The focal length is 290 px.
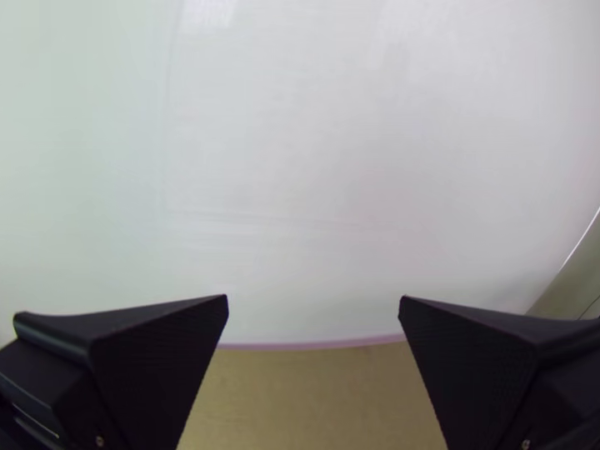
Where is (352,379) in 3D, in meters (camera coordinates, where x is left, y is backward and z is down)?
(-0.100, -0.503, 0.305)

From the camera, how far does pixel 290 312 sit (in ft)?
1.61

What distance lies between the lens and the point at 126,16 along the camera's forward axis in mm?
190

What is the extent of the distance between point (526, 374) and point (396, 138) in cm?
33.4

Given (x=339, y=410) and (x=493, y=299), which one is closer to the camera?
(x=339, y=410)

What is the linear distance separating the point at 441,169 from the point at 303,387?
0.44 metres

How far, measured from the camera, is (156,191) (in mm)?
314

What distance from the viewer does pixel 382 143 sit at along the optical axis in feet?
1.10

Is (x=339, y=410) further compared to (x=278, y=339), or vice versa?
(x=278, y=339)

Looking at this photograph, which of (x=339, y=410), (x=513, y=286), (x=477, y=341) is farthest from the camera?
(x=513, y=286)

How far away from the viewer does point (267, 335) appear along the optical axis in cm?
52.0

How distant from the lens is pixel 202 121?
280 mm

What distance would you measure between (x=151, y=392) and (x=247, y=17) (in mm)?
295

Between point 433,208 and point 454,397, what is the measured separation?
1.292ft

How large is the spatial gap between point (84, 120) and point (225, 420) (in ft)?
1.57

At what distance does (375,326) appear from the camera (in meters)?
0.58

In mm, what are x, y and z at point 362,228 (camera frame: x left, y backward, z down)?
(-90, -410, 5)

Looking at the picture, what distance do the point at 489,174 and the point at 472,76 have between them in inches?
6.96

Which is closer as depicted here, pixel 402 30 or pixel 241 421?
pixel 402 30

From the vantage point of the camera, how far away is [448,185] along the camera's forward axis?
39.3 centimetres

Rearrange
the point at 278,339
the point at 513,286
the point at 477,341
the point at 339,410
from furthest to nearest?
the point at 513,286 > the point at 278,339 > the point at 339,410 > the point at 477,341

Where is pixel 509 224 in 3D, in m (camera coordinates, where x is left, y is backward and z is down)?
(-0.434, -0.484, -0.002)

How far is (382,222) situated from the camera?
41.1 centimetres
